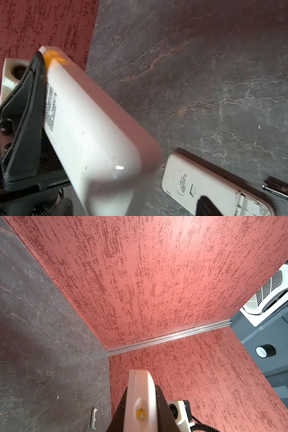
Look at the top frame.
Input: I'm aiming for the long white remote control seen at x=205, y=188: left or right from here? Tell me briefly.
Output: That's right.
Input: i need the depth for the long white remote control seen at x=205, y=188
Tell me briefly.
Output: It's 0.238 m away.
